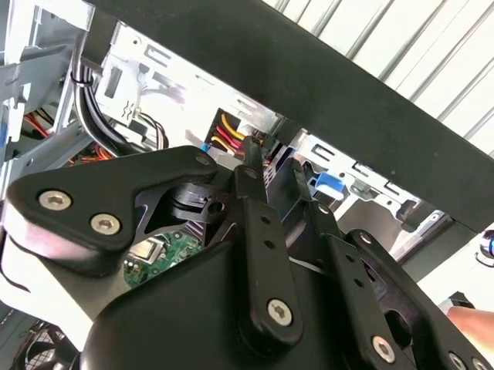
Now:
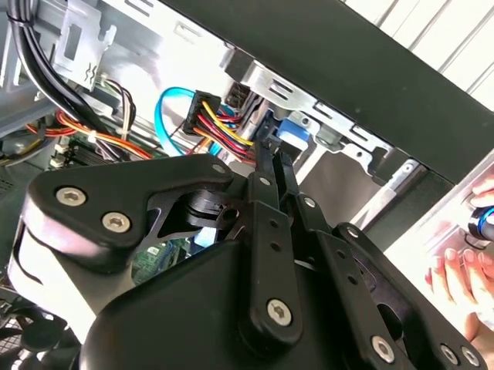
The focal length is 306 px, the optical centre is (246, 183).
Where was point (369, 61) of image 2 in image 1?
[406, 132]
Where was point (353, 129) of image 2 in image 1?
[387, 185]
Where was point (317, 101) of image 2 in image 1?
[356, 162]
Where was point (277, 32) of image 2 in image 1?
[325, 108]
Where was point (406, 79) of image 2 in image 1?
[438, 147]
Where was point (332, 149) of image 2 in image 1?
[364, 198]
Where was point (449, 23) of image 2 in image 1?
[465, 59]
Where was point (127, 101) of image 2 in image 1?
[160, 134]
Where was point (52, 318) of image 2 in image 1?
hidden
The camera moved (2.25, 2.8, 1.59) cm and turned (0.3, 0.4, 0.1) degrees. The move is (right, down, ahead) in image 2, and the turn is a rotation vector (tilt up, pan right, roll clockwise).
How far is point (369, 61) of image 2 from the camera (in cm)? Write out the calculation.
Match in image 1: (406, 132)
Lens distortion: small
Corrected for the turn = (406, 132) rotated by (-0.3, -0.4, -0.1) degrees = (403, 134)
Parallax in y = 134 - 61 = 73 px
Pixels from centre = 134 - 183 = -49 px
Depth = (focal length * move down - pixels from centre * move ahead) / parallax = (306 * 2.8 - (-49) * 1.59) / 73 = (856.8 - (-77.91)) / 73 = 934.71 / 73 = 12.8 cm
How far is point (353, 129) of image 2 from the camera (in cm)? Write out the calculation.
Match in image 1: (387, 185)
Lens distortion: small
Corrected for the turn = (387, 185) rotated by (-0.3, -0.4, -0.1) degrees = (384, 186)
Parallax in y = 186 - 129 = 57 px
Pixels from centre = 186 - 183 = 3 px
Depth = (focal length * move down - pixels from centre * move ahead) / parallax = (306 * 2.8 - 3 * 1.59) / 57 = (856.8 - 4.77) / 57 = 852.03 / 57 = 14.9 cm
